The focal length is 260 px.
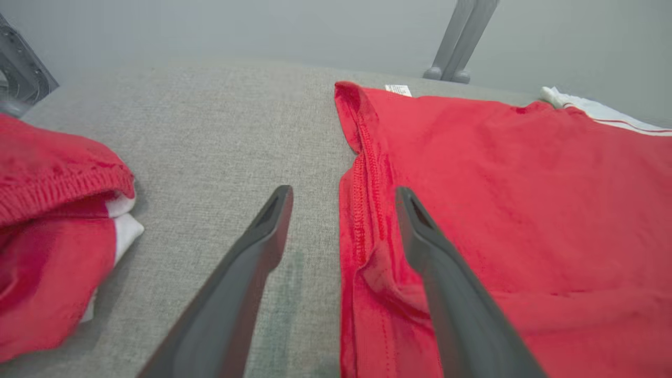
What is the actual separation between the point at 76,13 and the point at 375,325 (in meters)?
0.817

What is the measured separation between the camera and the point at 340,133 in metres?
0.213

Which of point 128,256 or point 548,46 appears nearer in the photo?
point 128,256

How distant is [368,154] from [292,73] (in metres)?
0.151

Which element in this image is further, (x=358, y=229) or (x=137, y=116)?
(x=137, y=116)

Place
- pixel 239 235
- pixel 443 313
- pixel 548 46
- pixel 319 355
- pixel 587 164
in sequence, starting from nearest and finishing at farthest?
pixel 443 313 < pixel 319 355 < pixel 239 235 < pixel 587 164 < pixel 548 46

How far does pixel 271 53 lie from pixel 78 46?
46.6cm

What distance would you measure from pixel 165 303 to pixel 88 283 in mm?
35

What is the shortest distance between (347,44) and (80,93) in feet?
1.510

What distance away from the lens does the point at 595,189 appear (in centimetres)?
20.3

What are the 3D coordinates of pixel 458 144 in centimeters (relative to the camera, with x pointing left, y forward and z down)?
(-10.6, 21.9, -3.2)

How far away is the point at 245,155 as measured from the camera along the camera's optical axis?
190mm

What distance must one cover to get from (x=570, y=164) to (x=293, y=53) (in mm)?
530

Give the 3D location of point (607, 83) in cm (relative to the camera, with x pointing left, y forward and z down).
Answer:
(-63.5, 56.2, -22.9)

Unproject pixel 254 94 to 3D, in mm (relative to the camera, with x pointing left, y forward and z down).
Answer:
(76, 240, -82)

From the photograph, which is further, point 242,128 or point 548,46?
point 548,46

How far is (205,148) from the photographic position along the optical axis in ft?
0.630

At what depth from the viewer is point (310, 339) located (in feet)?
0.408

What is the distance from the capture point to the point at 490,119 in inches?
9.41

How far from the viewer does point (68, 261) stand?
0.386 feet

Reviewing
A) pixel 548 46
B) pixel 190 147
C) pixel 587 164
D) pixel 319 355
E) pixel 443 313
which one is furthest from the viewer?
pixel 548 46

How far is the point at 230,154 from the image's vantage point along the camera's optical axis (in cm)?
19.0

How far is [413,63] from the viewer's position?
0.567 metres
